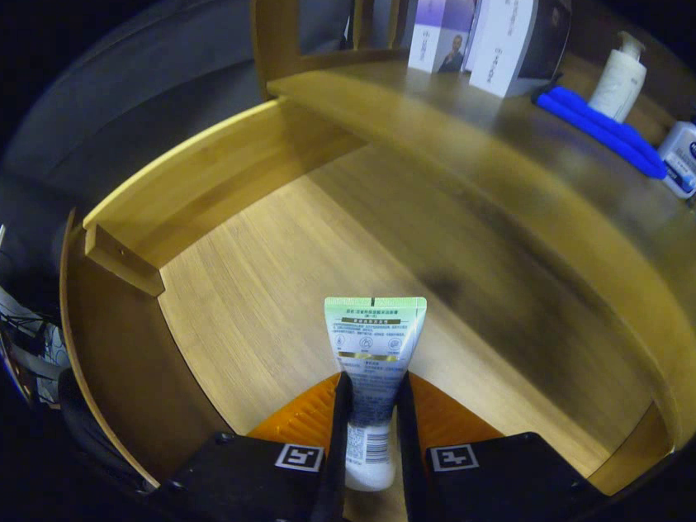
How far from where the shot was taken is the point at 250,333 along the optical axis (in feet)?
0.629

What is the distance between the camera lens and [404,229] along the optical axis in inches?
8.95

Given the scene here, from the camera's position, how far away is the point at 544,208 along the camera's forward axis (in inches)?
3.61

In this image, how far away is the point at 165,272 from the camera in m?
0.223

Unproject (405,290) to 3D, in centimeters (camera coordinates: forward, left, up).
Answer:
(20.0, -4.3, -2.5)

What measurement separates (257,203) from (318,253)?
0.304 feet

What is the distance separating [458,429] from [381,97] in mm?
204

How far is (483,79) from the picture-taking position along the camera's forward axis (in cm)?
15.3

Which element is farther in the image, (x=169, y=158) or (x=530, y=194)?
(x=169, y=158)

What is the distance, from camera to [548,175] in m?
0.103

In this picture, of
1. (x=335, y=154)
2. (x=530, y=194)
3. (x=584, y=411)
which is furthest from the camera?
(x=335, y=154)

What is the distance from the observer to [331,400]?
0.336 ft

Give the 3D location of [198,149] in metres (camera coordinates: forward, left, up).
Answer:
(0.166, 0.116, 0.097)

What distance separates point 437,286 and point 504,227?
114 mm

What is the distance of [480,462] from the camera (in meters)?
0.046

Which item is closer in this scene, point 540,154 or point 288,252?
point 540,154

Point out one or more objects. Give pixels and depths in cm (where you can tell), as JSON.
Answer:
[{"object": "tube", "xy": [373, 358], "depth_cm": 11.3}, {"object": "bottles", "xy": [688, 157]}, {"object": "open drawer", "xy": [241, 293], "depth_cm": 20.8}, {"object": "desk", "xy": [505, 178], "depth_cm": 10.1}]

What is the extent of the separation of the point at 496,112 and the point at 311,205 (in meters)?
0.181
